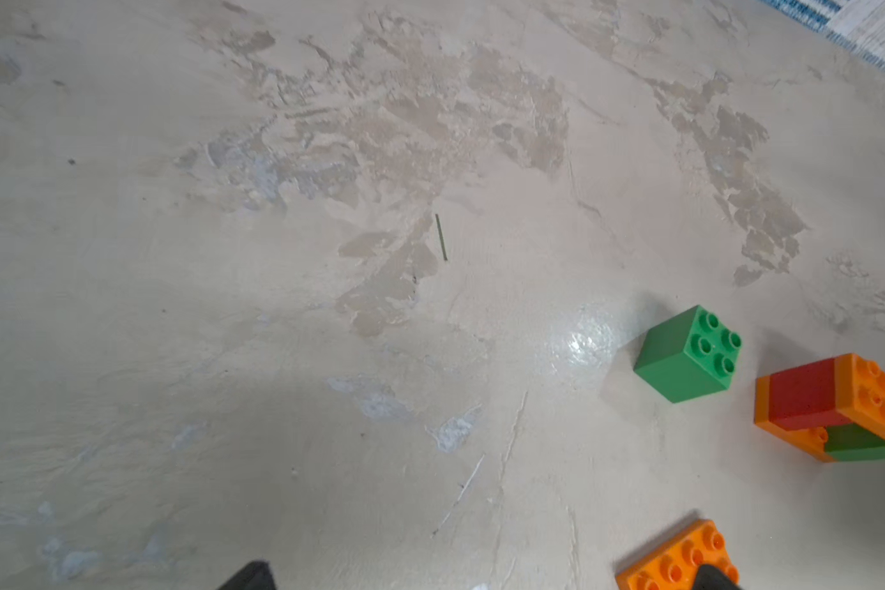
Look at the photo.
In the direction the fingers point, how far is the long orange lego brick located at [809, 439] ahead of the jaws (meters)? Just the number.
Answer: 0.153
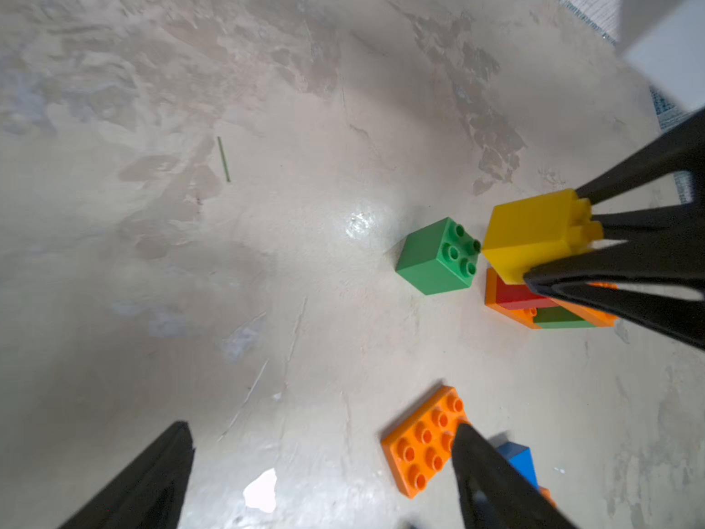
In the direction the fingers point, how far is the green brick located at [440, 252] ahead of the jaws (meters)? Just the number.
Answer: 0.109
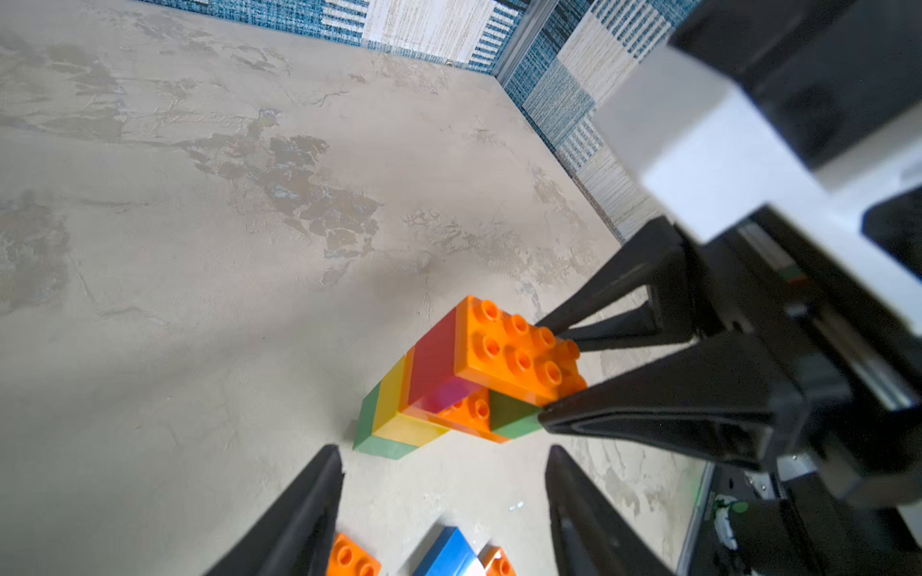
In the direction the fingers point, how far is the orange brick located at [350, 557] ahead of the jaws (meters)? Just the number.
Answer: 0.035
